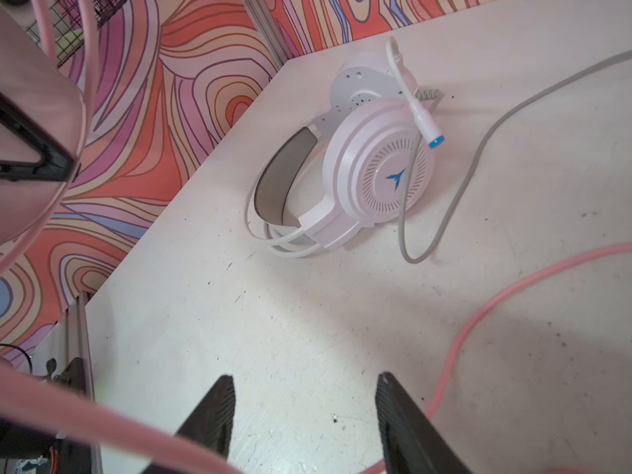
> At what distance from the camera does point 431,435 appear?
6.7 centimeters
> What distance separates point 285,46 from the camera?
70.1 centimeters
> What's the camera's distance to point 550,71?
25.8 centimeters
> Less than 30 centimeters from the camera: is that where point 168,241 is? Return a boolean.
False
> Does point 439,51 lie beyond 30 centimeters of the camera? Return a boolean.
True
